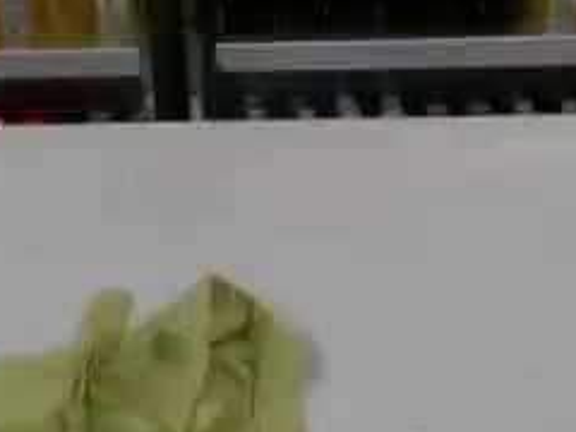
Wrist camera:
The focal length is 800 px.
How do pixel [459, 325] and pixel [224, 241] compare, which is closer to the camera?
pixel [459, 325]
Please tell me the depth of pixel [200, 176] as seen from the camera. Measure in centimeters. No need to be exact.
59
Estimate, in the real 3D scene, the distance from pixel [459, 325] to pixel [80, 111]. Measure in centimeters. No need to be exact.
104
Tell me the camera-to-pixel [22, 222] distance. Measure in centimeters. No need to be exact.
52
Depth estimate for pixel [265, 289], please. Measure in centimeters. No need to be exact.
45
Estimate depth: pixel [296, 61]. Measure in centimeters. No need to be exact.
115
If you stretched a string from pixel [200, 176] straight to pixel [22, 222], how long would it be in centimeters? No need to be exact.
13
